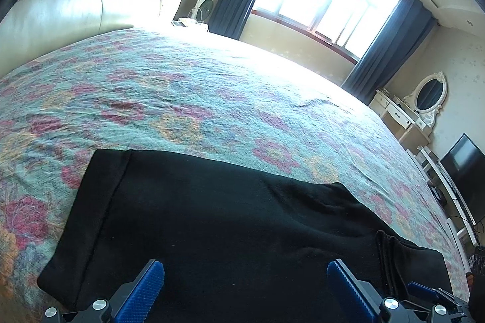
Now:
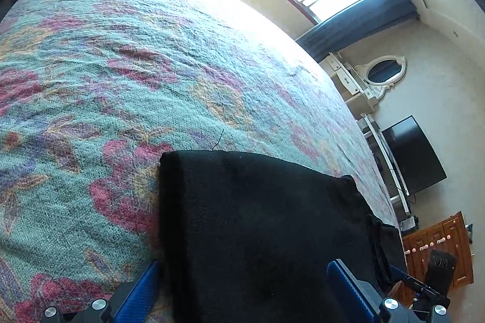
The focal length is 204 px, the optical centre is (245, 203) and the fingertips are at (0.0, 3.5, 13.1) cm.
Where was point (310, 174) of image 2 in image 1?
[233, 168]
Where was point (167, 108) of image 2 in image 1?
[124, 134]
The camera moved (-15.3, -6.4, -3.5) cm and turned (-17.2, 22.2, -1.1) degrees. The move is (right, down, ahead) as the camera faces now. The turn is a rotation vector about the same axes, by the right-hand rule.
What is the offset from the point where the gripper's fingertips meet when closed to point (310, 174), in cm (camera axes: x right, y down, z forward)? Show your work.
In image 1: (233, 168)
Lens distortion: small
Corrected for the turn = (233, 168) rotated by (17.2, -22.2, 1.1) degrees = (142, 89)
Disparity in x = 142 - 310 = -168 px
Pixels from centre = 142 - 245 = -103 px
Depth = (focal length * move right - pixels from centre * move ahead) / disparity = (204 * (-15.3) - (-103) * (-3.5)) / (-168) = (-3121.2 - 360.5) / (-168) = -3481.7 / (-168) = 20.7 cm
Right of the camera ≈ 6.9 cm
Down from the camera ≈ -3.1 cm
From the fingertips = (right, down, depth) - fingertips = (6.9, -3.1, 20.7) - (0.0, 3.5, 13.1) = (6.9, -6.6, 7.6) cm
Would the fingertips close on that exact spot? no
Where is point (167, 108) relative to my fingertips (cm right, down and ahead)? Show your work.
In image 1: (124, 134)
Lens distortion: too large to triangulate
Depth ≈ 14.3 cm
Right of the camera ≈ -6.3 cm
Down from the camera ≈ -7.7 cm
From the fingertips = (right, down, depth) - fingertips = (-6.3, -7.7, 14.3) - (0.0, 3.5, 13.1) = (-6.3, -11.2, 1.2) cm
Would the fingertips close on that exact spot? no
